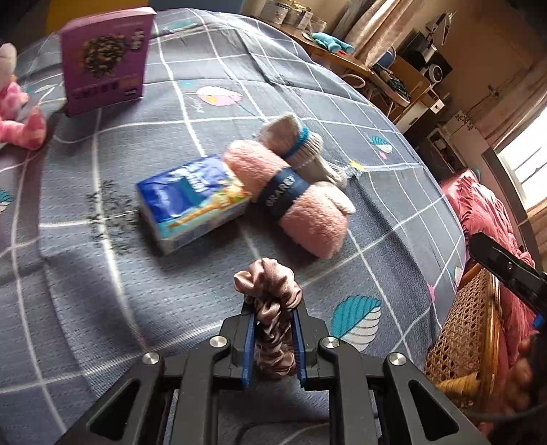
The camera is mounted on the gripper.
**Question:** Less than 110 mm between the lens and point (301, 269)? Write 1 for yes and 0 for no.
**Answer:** 0

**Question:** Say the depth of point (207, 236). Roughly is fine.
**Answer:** 161 mm

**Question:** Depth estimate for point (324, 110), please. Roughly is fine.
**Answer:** 361 mm

